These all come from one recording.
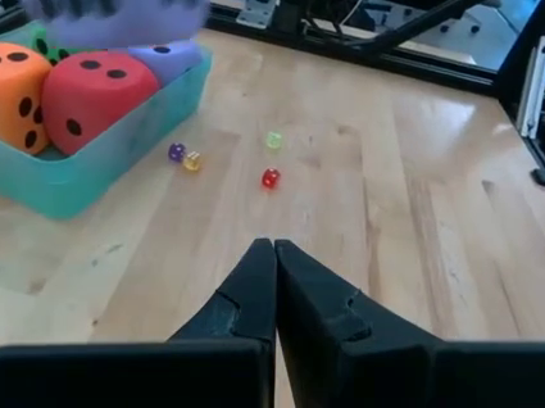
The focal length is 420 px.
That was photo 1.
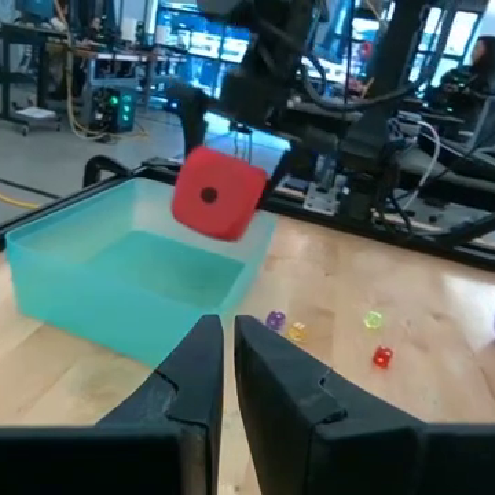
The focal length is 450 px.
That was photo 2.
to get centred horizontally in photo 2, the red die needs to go left.
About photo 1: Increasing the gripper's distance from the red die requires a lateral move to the right.
